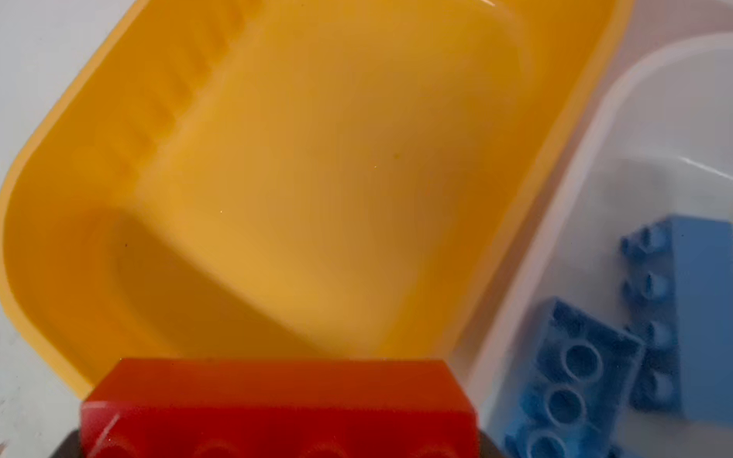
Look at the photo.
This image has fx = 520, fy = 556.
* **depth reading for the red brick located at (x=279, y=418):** 71 millimetres.
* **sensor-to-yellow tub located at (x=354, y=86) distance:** 255 millimetres.
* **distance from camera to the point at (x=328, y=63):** 258 millimetres.
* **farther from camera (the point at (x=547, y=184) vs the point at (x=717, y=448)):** The point at (x=717, y=448).
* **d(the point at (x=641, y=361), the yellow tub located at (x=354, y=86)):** 153 millimetres.
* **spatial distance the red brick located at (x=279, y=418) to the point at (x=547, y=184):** 135 millimetres.
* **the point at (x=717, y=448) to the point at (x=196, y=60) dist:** 252 millimetres.
